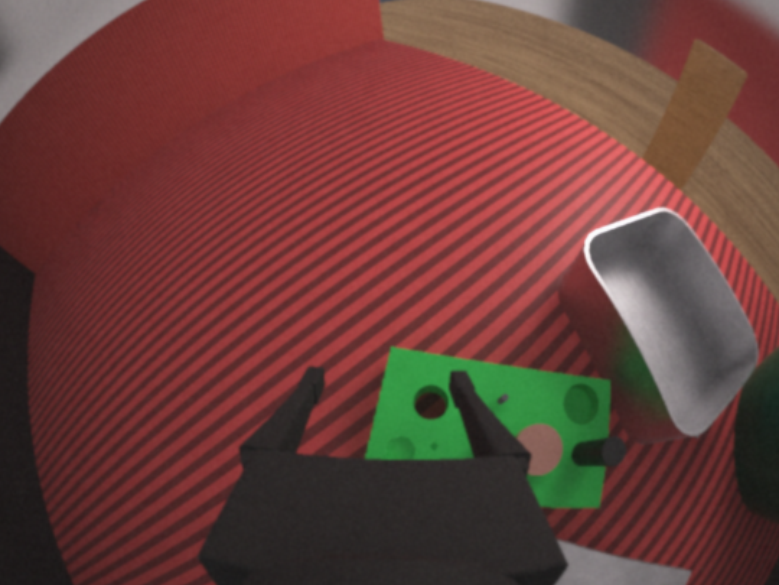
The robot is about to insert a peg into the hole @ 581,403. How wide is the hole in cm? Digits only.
3
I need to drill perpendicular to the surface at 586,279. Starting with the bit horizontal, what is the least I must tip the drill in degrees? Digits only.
0
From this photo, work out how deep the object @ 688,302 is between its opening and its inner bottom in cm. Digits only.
7
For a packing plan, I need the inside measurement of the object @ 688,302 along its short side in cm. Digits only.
17
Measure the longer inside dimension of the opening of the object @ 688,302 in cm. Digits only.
19
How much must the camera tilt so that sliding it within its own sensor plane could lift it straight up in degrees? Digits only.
61
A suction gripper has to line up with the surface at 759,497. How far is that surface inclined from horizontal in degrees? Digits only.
77
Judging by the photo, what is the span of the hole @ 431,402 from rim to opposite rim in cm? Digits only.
3
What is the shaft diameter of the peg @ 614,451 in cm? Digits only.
2
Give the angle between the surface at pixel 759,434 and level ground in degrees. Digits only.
79
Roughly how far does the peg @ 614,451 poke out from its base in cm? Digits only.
5
